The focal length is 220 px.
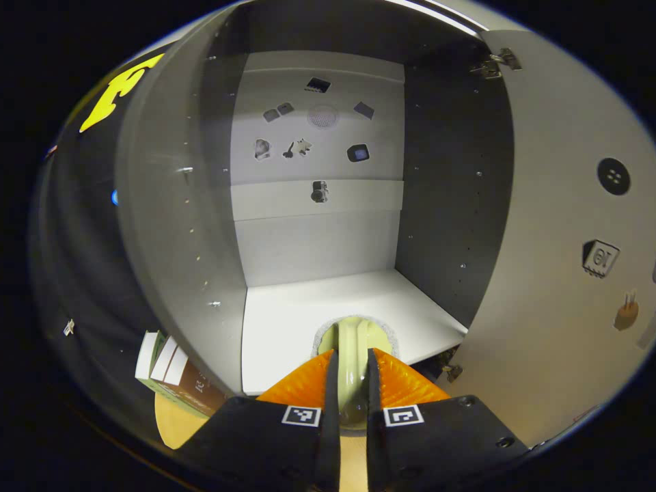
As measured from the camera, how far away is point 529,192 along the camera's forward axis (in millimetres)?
159

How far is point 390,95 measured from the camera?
1.200 feet

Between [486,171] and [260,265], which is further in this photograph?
[260,265]

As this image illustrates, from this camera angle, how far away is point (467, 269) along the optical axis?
284mm

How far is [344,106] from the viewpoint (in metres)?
0.363

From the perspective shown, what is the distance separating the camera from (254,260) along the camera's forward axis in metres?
0.432

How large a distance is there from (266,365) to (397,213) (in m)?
0.432

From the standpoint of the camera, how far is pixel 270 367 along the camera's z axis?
0.812 ft

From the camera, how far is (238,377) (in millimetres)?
209

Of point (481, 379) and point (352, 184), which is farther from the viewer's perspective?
point (352, 184)

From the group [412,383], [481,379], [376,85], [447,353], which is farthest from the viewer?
[376,85]

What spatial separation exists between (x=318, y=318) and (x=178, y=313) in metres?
0.262

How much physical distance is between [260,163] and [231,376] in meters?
0.388

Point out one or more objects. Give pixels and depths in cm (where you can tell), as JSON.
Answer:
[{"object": "cabinet", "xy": [318, 231], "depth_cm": 44.9}, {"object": "open door", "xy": [572, 260]}]

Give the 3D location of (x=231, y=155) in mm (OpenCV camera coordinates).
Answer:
(-184, -189, 346)

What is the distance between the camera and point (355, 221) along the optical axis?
461mm

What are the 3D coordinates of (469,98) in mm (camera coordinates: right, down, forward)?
(205, -260, 204)

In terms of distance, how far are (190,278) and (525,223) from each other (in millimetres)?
355
